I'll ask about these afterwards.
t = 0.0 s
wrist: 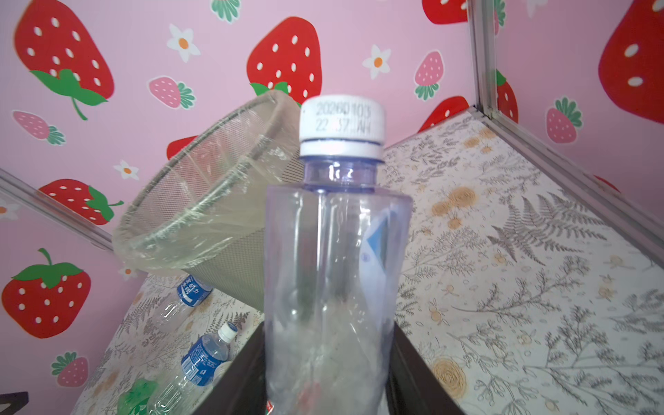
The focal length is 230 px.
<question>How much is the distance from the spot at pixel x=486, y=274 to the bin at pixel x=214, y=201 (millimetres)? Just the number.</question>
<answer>352</answer>
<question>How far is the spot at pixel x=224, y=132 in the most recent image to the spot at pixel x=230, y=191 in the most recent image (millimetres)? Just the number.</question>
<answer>245</answer>
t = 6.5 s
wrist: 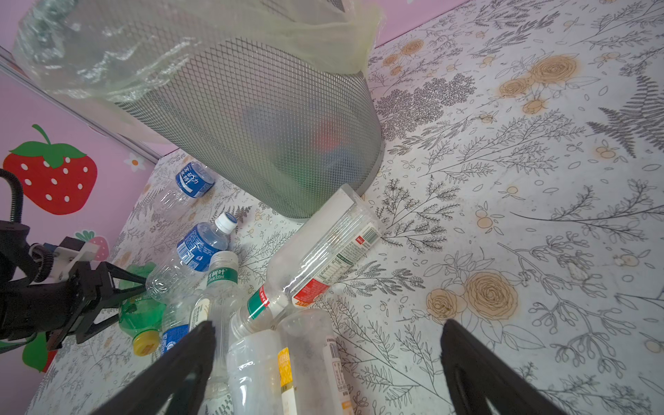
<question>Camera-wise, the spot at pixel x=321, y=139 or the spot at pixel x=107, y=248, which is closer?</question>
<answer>spot at pixel x=321, y=139</answer>
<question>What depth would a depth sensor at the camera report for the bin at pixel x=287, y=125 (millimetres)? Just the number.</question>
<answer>208</answer>
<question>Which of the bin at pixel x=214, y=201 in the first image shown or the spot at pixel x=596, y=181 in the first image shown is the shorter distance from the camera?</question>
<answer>bin at pixel x=214, y=201 in the first image shown</answer>
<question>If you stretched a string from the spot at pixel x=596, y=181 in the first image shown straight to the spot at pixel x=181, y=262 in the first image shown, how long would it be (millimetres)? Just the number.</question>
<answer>590</answer>
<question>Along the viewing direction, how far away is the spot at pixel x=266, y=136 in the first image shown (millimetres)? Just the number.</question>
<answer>235</answer>
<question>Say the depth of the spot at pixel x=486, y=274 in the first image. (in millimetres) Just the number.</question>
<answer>320</answer>
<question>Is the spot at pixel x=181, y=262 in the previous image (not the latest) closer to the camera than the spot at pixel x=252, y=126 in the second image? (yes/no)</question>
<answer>no</answer>
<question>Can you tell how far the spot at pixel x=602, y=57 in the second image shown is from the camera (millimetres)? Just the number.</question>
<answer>257</answer>
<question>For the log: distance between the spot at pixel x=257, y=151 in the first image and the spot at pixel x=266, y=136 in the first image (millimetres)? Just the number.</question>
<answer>20</answer>
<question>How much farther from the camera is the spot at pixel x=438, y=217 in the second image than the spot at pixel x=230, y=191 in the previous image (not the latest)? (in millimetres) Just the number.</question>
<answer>46</answer>
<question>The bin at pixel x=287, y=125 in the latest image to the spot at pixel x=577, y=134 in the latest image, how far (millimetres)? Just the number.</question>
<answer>289</answer>
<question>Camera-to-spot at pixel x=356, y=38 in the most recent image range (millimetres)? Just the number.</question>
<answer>197</answer>
